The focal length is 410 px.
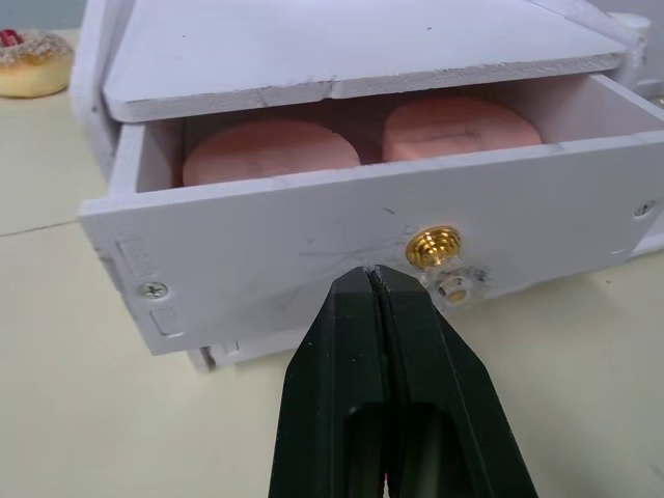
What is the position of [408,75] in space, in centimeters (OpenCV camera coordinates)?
(2.0, -4.6, 10.8)

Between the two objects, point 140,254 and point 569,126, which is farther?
point 569,126

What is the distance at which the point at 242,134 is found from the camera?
0.430 ft

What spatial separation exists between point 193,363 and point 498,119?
15.1 cm

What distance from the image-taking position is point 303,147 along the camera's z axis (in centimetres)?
12.6

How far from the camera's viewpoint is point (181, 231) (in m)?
0.08

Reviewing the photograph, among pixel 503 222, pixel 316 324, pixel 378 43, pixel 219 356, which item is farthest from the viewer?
pixel 219 356

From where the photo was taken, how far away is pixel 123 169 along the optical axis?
0.09m

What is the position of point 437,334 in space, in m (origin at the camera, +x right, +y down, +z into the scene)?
(0.018, 0.015, 0.069)

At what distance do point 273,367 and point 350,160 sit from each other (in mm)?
99

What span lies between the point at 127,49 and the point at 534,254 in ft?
0.43

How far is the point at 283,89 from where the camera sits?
0.10 meters

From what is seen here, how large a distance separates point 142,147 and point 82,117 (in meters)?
0.02

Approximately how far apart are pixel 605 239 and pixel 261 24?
0.417 ft

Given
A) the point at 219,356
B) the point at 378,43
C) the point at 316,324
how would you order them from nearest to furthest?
the point at 316,324
the point at 378,43
the point at 219,356

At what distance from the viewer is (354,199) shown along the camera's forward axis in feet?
0.28

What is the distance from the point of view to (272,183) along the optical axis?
82 millimetres

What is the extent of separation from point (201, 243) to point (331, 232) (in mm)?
28

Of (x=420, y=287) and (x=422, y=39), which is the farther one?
(x=422, y=39)

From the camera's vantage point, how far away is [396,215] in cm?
9.2

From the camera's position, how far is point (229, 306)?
9.9 centimetres

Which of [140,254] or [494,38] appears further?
[494,38]

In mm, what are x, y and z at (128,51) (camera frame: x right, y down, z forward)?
(-58, -56, 116)
